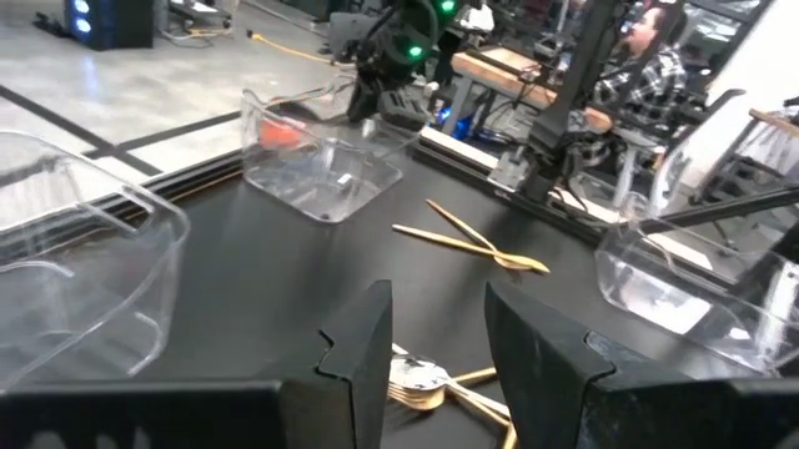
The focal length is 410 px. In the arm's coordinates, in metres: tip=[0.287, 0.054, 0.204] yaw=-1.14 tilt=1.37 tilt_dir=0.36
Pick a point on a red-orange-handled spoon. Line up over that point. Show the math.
Red-orange-handled spoon: at (284, 130)
Going straight down, the gripper lands: below the picture
Error right in the picture ≈ -0.115 m
Error up in the picture ≈ 0.361 m
Picture right, in the arm's axes = (cos(yaw), sin(yaw)) = (cos(-1.14), sin(-1.14)) = (0.418, -0.909)
Picture up, in the arm's axes = (-sin(yaw), cos(yaw)) = (0.909, 0.418)
Move = error right × picture right + error up × picture up = -0.115 × (0.418, -0.909) + 0.361 × (0.909, 0.418) = (0.280, 0.255) m
Target = tip + move = (0.287, 0.054) + (0.280, 0.255) = (0.567, 0.309) m
Length of the move = √(0.280² + 0.255²) = 0.379 m
Lined up to begin with (within 0.02 m)? 0.379 ≥ 0.02, so no
